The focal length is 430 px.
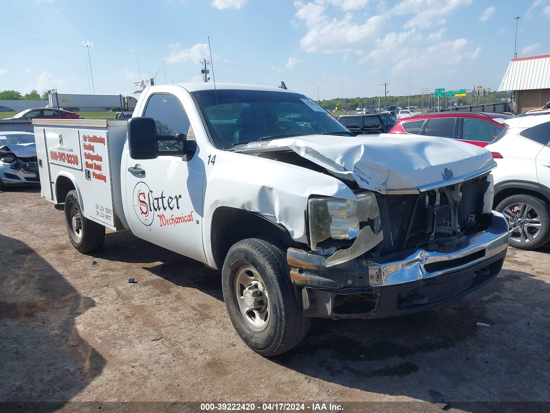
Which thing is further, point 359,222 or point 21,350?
point 21,350

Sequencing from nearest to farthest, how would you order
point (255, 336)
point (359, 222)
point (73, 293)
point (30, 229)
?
1. point (359, 222)
2. point (255, 336)
3. point (73, 293)
4. point (30, 229)

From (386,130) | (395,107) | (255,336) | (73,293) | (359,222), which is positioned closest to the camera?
(359,222)

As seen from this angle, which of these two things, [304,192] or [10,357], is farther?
[10,357]

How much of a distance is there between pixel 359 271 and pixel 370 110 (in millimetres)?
34742

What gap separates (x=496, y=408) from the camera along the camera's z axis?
2699 mm

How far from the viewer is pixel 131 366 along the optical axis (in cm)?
330

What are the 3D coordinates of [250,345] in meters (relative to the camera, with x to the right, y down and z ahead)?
(-0.18, 1.06, 3.33)

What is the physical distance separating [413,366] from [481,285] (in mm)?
822

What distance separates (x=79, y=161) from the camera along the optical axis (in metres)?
5.40

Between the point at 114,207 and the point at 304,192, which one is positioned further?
the point at 114,207

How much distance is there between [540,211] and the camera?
5473 millimetres

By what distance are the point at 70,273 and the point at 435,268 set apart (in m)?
4.32

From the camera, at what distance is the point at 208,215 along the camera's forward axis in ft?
11.8

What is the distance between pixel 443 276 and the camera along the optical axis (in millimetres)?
2895

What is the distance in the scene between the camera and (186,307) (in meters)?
4.30

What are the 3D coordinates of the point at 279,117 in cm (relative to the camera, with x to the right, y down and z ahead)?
(4, -87, 425)

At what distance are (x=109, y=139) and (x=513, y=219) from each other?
5151 millimetres

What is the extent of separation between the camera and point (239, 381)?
10.0ft

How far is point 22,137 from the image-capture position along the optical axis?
491 inches

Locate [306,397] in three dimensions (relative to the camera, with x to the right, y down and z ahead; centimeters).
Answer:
(21, 126, 287)

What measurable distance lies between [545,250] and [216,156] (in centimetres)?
476

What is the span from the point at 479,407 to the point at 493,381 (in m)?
0.35
